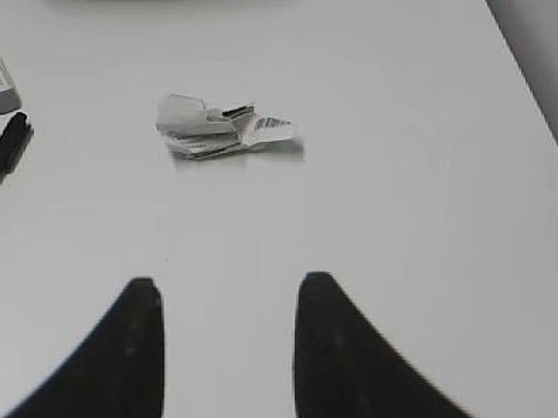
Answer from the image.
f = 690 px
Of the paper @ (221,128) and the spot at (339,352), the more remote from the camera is the paper @ (221,128).
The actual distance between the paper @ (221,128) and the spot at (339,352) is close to 328 mm.
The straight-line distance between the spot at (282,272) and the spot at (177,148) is 103 mm.
